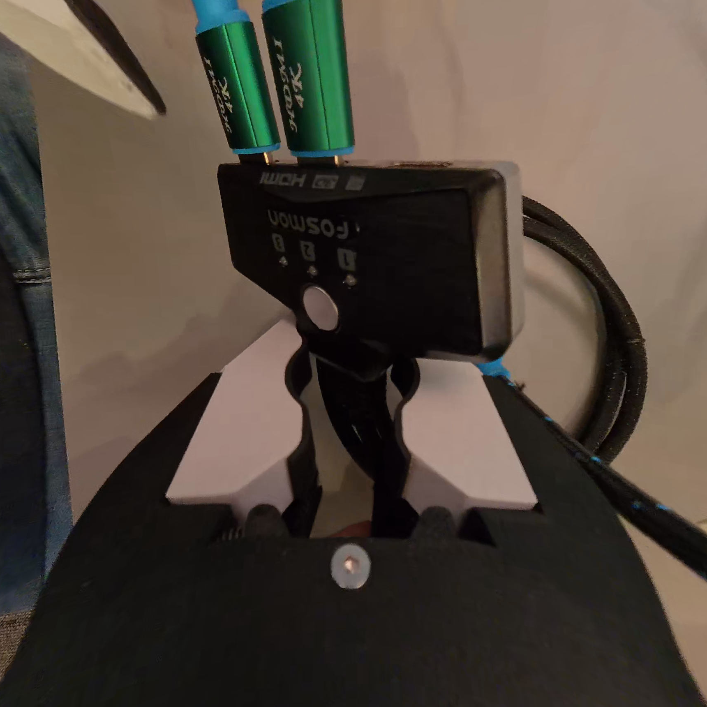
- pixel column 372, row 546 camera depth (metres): 0.053
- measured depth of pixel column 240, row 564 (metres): 0.051
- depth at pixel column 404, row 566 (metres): 0.051
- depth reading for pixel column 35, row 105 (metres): 0.212
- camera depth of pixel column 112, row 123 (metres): 0.205
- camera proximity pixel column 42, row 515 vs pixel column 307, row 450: pixel column 307, row 450
